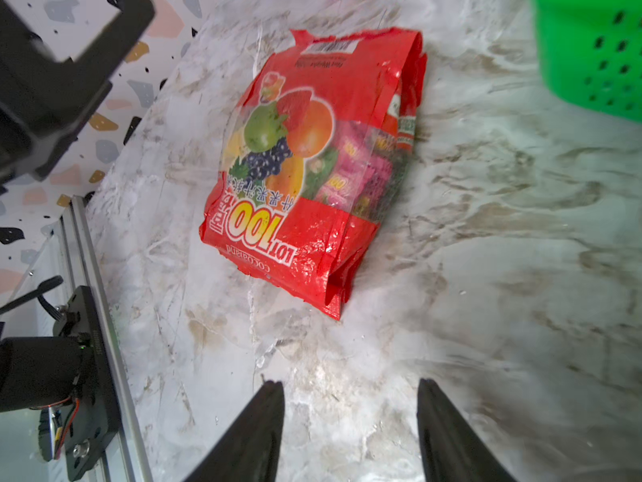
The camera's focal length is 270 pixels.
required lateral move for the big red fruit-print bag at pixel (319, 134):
left
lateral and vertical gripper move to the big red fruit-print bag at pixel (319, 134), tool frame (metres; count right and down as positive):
(-0.021, -0.067)
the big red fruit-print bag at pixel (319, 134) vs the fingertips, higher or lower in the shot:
higher
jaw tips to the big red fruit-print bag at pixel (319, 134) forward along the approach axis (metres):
0.119
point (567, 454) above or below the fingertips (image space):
below
